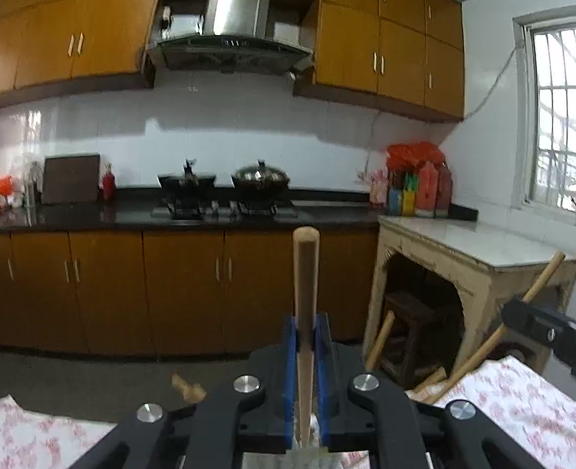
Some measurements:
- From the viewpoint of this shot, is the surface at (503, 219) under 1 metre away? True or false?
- false
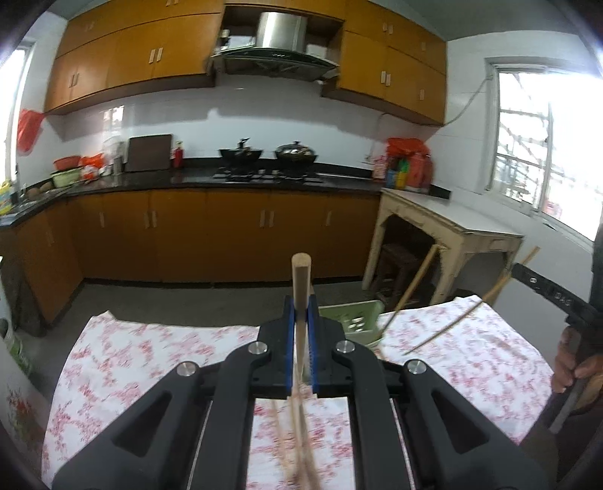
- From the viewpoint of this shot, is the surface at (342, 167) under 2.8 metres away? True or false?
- true
